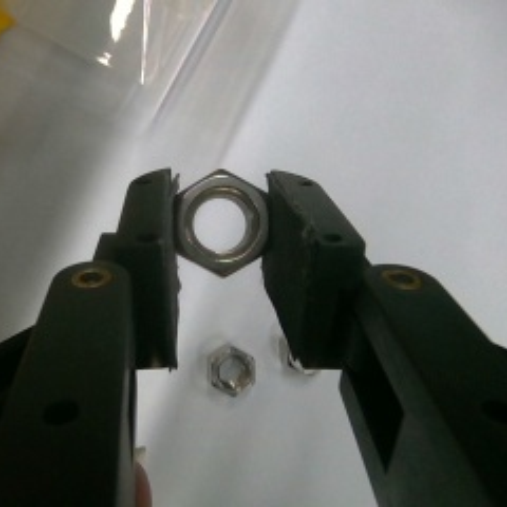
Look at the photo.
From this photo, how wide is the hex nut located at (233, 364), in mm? 21 mm
